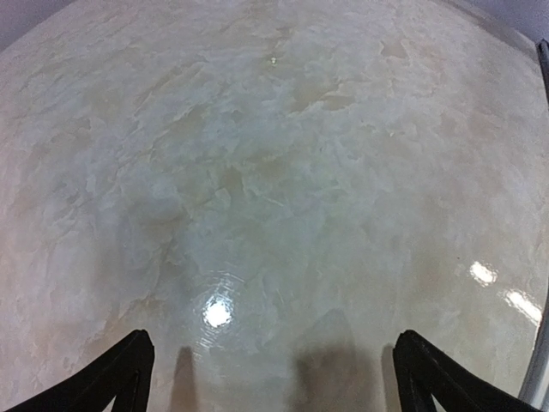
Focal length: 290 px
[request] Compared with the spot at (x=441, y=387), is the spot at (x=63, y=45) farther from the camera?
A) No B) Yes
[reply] B
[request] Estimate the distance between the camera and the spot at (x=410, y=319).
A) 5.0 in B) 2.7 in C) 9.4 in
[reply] A
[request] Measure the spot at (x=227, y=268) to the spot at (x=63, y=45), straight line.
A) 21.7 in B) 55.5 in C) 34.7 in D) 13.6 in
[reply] D
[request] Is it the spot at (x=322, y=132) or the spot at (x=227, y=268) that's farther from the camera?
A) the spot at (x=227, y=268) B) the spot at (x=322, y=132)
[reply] B
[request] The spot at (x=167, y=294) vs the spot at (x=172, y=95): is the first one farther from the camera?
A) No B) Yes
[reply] A
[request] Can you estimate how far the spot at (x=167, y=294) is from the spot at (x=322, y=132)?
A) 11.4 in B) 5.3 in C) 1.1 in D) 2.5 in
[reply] B
